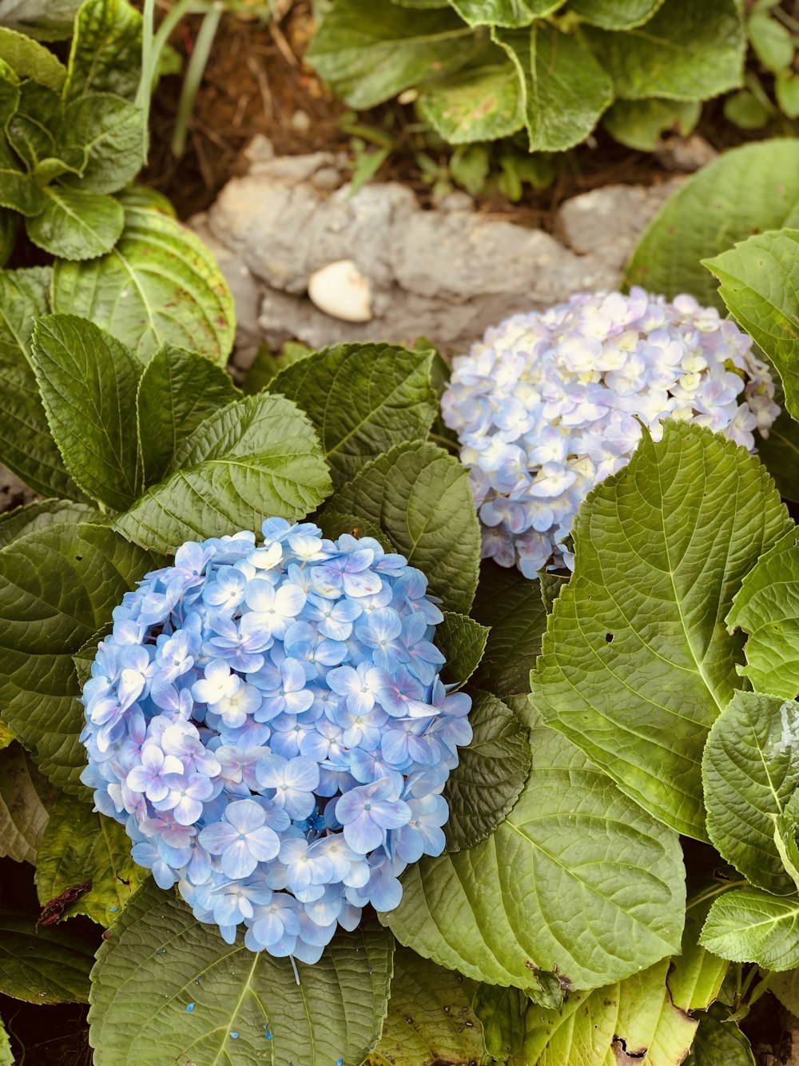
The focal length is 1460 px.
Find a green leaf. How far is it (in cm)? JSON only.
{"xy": [655, 615], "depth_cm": 59.1}
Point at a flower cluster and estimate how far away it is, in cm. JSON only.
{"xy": [276, 729], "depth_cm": 55.5}
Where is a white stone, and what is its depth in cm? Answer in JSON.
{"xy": [341, 291], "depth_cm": 82.7}
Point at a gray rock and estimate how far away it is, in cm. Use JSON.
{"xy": [402, 253], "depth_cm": 83.9}
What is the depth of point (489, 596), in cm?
67.6
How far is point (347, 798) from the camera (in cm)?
55.0
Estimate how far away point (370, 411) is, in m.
0.67
